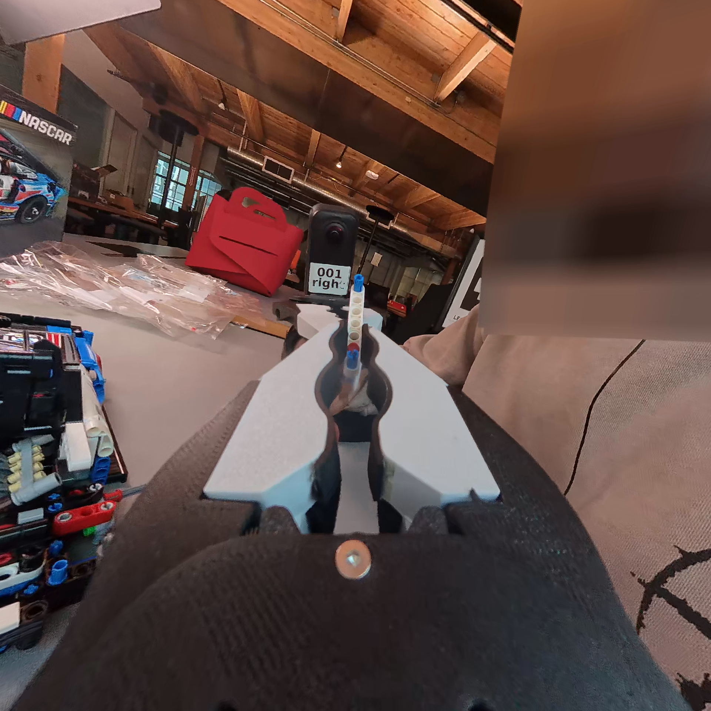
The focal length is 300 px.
Which has the lower depth value, point [434, 312] or point [488, 139]?
Point [434, 312]
Give me the depth of point [250, 455].
About 0.07 metres
Give the depth of point [632, 361] relative to the camera.
About 0.22 metres
For this image, determine the depth of point [350, 121].
About 3.78 metres
Please tell me the depth of point [156, 540] as seen from the camera.
About 0.06 metres
If you stretched a string from point [488, 139] straight to point [632, 361], how long would it be?
About 4.69 metres
Please report the distance between the lens and point [169, 118].
About 4.17 metres
